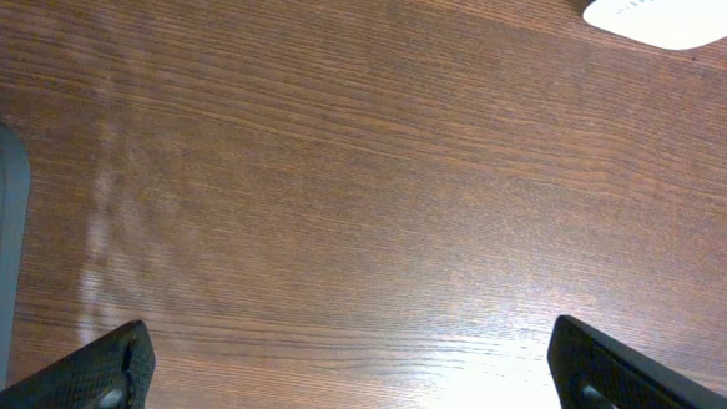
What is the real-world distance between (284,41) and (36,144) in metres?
0.18

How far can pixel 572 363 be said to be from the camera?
0.285 ft

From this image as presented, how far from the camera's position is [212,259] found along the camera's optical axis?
29.2 centimetres

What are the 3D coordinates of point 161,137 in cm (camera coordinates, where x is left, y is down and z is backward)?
(13.9, -4.6, -27.4)

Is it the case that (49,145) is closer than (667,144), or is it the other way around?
(49,145)

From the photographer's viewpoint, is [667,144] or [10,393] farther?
[667,144]

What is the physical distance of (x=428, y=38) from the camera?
0.28 m

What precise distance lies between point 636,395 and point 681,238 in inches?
13.20

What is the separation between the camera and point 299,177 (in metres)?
0.29

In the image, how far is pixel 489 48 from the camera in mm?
289

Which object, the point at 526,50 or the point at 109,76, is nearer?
the point at 109,76

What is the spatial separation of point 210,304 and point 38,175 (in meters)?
0.15

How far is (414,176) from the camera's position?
0.30 m

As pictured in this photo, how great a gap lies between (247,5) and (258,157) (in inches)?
4.02

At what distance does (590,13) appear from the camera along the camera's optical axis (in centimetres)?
27.7

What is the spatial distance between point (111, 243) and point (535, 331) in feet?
1.08

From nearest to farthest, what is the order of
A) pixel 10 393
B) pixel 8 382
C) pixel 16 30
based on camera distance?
pixel 10 393 → pixel 16 30 → pixel 8 382

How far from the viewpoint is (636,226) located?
0.32m

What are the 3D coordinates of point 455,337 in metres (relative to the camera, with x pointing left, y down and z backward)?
(-0.073, 0.105, -0.322)

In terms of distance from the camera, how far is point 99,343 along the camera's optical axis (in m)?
0.08

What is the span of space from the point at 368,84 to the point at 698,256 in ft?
0.99

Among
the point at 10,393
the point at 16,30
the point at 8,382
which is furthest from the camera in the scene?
the point at 8,382

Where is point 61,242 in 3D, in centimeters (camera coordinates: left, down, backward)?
(21.3, 2.7, -27.8)
